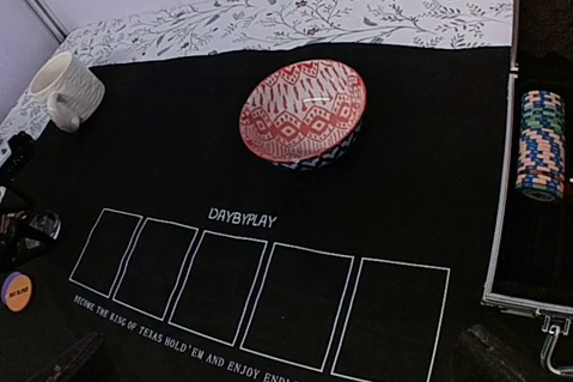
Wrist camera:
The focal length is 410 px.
the red patterned bowl near (x=302, y=116) camera range - 406 mm
lateral correction for the red patterned bowl near (x=302, y=116) - 24 mm to the right
